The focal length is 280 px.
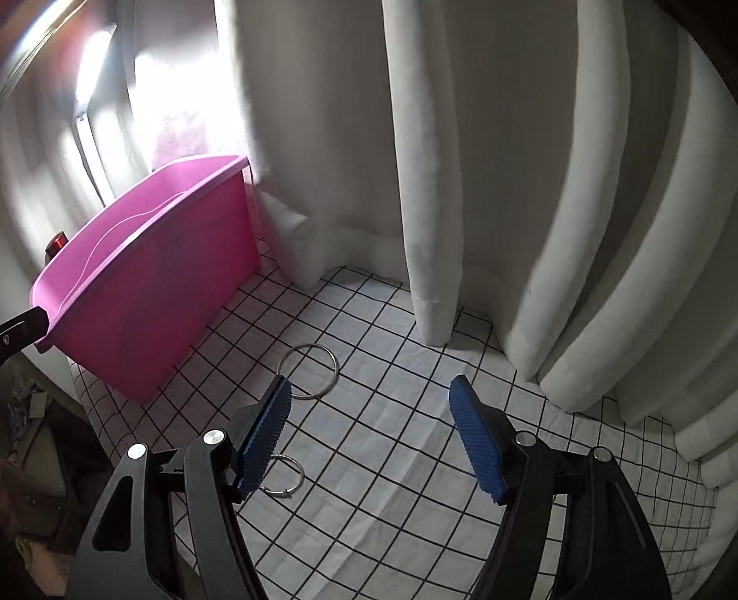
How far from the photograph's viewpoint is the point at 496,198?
0.803 feet

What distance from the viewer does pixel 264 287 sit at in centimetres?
40.6

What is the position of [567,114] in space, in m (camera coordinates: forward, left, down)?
(0.122, -0.135, -0.137)

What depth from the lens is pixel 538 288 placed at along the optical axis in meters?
0.21

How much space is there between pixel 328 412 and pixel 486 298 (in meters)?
0.24

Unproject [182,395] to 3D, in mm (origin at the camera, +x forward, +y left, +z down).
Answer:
(291, 237, 102)

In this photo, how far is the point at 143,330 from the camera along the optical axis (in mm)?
248

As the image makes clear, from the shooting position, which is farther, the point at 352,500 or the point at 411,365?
the point at 411,365

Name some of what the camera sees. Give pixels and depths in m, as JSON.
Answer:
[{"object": "checked worktop", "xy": [392, 425], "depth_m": 0.273}]

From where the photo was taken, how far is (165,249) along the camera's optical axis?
0.795 feet

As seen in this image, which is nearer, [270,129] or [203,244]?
[270,129]

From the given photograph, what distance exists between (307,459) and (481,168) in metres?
0.33

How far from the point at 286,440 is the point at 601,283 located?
0.33 meters

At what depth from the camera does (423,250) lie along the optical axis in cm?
24.7

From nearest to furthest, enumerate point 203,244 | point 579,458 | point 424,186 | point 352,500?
point 579,458 < point 424,186 < point 352,500 < point 203,244

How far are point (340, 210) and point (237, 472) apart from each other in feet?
1.14

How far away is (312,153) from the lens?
11.07 inches

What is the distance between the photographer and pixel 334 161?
0.31m
